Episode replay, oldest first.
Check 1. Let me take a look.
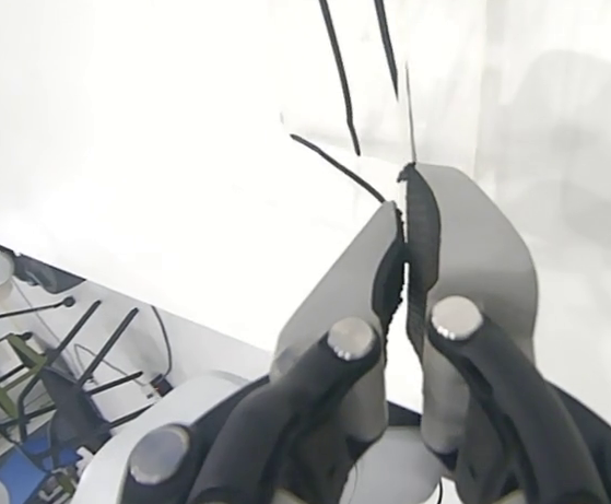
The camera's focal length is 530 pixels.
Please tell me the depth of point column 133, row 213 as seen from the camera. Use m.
0.355 meters.

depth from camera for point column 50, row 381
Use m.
2.789 meters.

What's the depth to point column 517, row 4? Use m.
0.116 meters or so.

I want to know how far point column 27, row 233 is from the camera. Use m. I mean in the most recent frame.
Approximately 0.541 meters.

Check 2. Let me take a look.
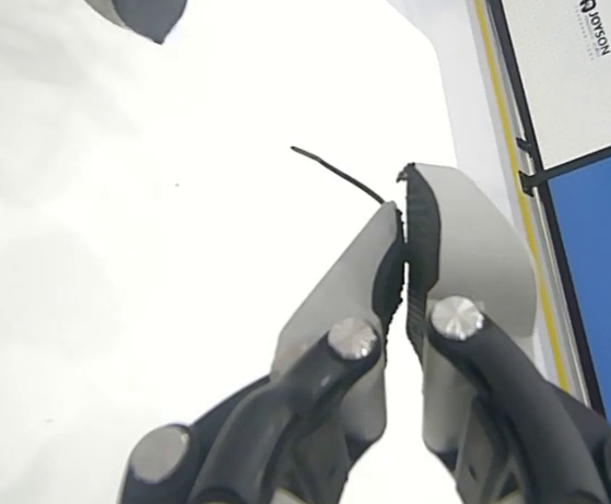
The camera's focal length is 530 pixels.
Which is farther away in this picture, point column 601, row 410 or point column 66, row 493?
Point column 601, row 410 is the farther one.

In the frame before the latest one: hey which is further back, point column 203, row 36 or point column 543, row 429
Point column 203, row 36, I'd say.

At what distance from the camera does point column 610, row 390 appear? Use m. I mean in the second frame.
2.020 meters, roughly.

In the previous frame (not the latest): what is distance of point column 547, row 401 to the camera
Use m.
I'd estimate 0.066 meters.

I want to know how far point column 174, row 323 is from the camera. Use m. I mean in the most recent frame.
The camera is 0.310 meters from point column 174, row 323.

